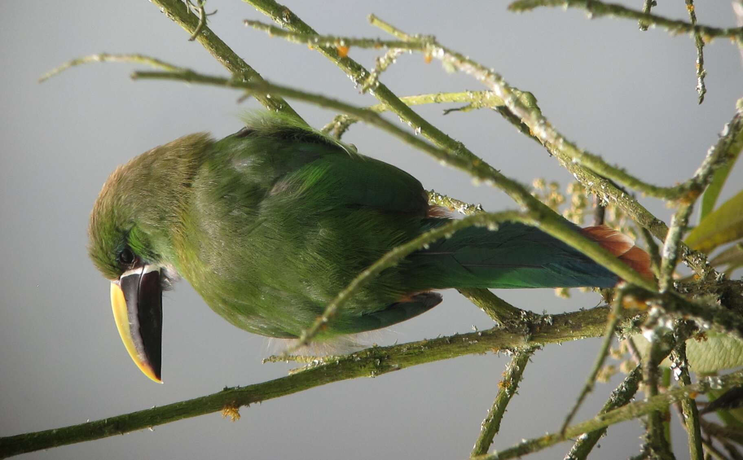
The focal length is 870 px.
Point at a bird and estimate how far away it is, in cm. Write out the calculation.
Pixel: (302, 237)
Opposite edges: (92, 224), (645, 259)
Span in the image = √((645 − 92)² + (259 − 224)²) = 554 px
Actual span ≈ 27.0 cm
Distance from the camera = focal length × actual span / span in the image = 870 × 27.0 / 554 = 42.4 cm
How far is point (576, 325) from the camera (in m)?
0.385
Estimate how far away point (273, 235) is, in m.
0.410
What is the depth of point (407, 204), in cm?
42.6
